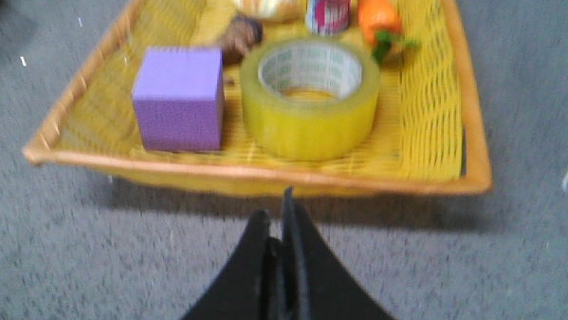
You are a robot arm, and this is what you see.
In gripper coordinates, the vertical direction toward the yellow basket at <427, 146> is down.
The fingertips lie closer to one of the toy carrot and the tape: the tape.
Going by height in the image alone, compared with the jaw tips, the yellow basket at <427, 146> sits higher.
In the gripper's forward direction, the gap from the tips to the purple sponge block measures 21.9 cm.
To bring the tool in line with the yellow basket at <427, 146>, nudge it right.
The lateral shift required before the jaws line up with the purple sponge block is 7.1 cm left.
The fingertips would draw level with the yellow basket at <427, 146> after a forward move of 21.2 cm.
